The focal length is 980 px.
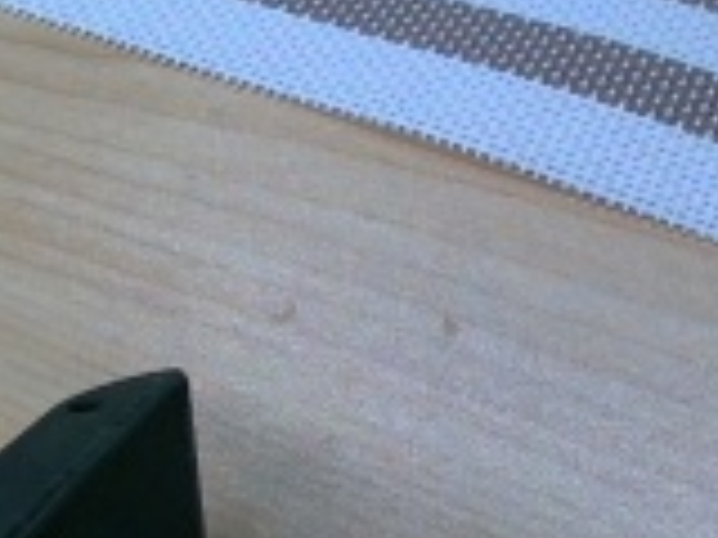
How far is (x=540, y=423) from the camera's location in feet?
0.354

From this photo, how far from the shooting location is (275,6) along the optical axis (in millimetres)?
150

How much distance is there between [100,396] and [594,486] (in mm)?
52

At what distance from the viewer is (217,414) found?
0.115 meters

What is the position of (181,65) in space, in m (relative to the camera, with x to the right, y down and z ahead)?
(-0.024, -0.028, 0.146)

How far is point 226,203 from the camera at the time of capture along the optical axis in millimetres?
131

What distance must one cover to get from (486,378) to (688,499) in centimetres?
2.7

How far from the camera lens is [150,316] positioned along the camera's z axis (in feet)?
0.404

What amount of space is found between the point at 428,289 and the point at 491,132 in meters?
0.026

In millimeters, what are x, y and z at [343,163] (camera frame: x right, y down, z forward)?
(-1, -14, 132)

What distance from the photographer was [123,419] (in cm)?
7.9

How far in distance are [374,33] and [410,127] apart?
1.9 centimetres

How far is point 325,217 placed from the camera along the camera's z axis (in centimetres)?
12.8

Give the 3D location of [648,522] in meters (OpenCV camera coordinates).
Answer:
(0.031, 0.027, 0.100)

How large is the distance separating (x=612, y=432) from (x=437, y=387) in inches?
0.82

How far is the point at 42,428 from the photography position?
0.079m

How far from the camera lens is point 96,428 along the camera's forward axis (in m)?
0.078
